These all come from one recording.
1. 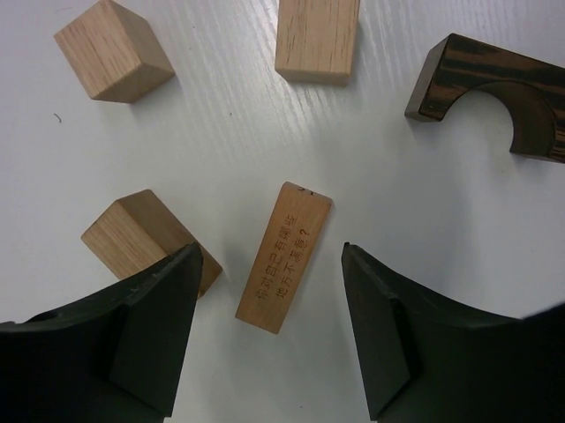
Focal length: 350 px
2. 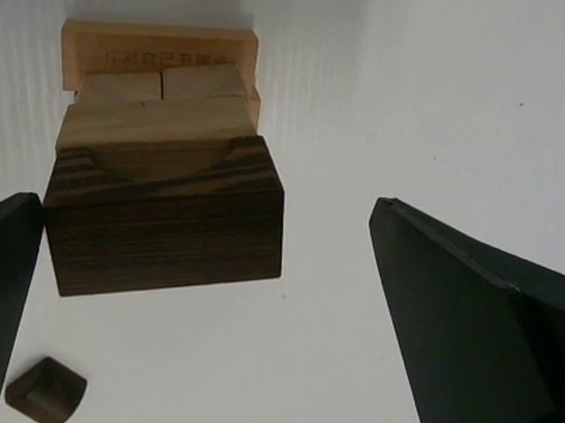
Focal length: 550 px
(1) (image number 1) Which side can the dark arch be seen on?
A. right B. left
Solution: A. right
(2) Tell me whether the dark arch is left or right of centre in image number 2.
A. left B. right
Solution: A. left
